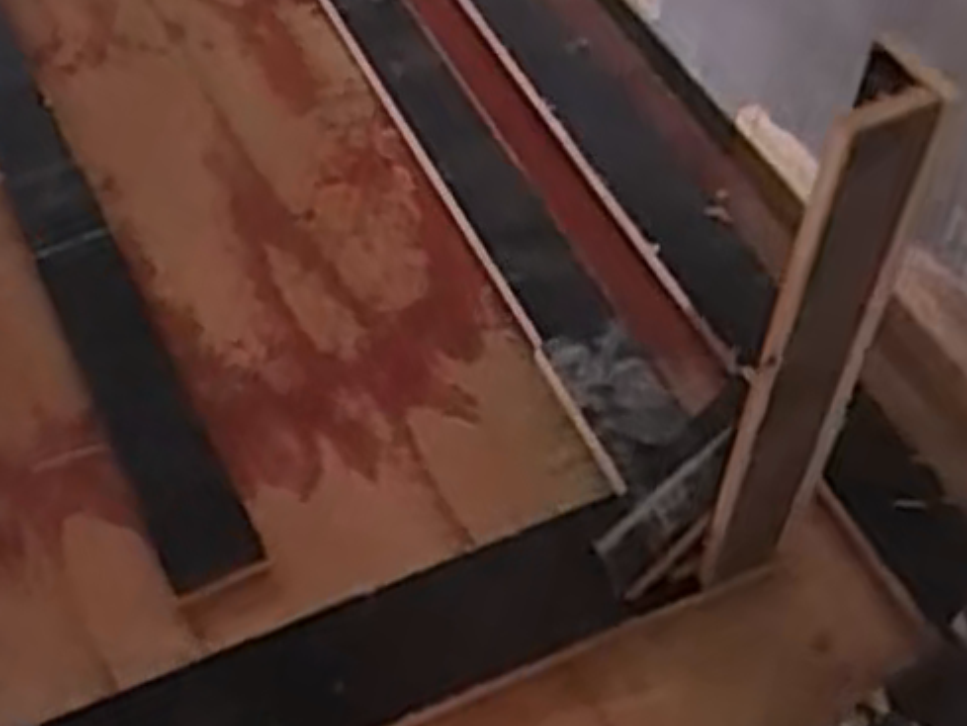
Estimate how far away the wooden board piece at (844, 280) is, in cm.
73.1
